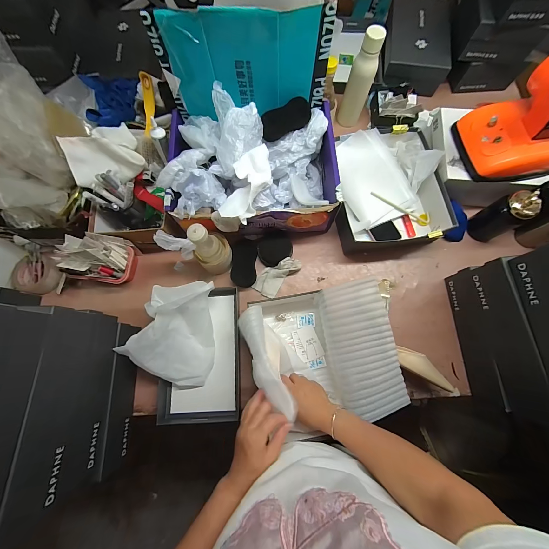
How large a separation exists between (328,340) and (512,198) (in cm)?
52.9

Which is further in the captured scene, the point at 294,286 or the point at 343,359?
the point at 294,286

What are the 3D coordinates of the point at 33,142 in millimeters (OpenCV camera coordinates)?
(-523, -286, 540)

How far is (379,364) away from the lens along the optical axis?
0.506m

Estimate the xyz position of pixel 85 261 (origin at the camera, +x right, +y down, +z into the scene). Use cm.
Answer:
(-46.4, -3.2, 61.0)

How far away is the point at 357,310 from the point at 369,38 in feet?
2.068

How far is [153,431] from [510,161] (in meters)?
1.741

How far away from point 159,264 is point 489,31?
1.061 m

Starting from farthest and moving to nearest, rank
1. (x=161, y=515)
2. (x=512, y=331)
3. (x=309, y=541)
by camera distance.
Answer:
(x=161, y=515), (x=512, y=331), (x=309, y=541)

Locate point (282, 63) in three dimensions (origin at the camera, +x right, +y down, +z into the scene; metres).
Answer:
(0.017, -0.443, 0.522)

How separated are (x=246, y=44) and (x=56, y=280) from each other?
72.6cm

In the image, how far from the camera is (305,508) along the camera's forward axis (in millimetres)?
263

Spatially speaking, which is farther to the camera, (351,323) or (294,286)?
(294,286)

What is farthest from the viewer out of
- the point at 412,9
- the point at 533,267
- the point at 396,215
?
the point at 412,9

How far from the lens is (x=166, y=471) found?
3.994ft

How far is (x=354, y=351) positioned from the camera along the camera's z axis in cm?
50.9

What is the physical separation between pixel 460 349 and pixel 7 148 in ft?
3.664

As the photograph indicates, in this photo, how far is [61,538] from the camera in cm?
107.0

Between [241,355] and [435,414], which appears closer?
[241,355]

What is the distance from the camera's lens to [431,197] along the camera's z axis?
0.657 meters

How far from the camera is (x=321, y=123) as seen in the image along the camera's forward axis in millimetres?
601

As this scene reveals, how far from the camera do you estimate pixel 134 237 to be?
0.633 meters

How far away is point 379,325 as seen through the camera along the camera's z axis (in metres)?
0.502
